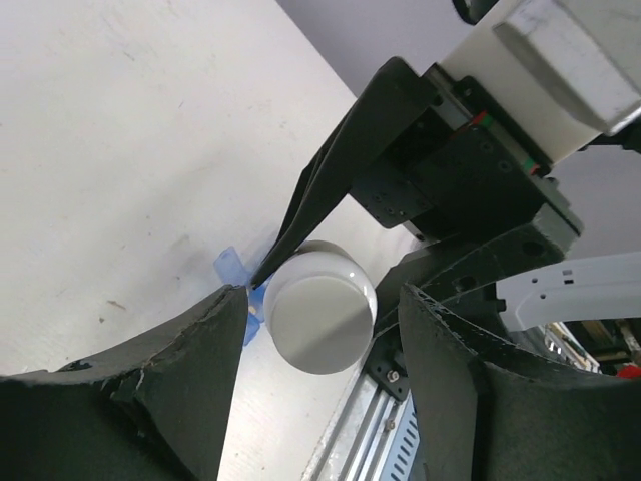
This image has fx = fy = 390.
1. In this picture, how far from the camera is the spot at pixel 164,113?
41.3cm
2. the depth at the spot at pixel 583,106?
10.3cm
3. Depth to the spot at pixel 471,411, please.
7.1cm
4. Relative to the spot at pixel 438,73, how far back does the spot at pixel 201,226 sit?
24.6cm
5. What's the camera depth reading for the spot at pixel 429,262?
18.9cm
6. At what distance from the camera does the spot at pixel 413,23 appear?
58.2cm
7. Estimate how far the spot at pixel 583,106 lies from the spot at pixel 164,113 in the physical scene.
40.2cm
